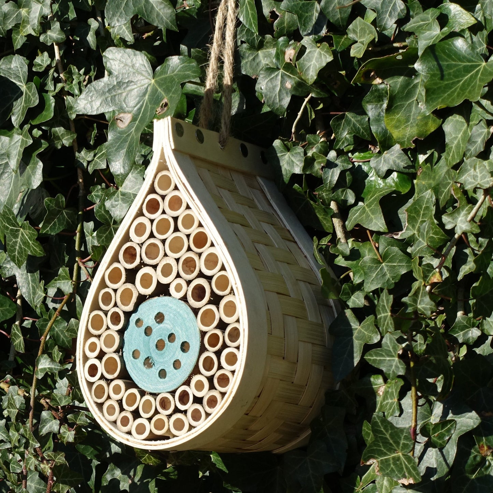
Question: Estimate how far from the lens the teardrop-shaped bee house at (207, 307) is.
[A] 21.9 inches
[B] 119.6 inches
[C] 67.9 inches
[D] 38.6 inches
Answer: A

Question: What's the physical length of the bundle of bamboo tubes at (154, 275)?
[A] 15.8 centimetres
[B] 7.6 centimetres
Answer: A

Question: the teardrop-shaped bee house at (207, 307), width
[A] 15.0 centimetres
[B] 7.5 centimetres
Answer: A

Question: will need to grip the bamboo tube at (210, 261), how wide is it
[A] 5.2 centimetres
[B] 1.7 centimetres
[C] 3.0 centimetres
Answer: B

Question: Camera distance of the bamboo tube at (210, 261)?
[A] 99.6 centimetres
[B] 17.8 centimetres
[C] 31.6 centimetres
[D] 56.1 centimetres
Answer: D

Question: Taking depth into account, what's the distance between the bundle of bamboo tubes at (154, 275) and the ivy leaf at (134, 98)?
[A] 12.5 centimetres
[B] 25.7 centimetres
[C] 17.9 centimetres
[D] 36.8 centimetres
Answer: A

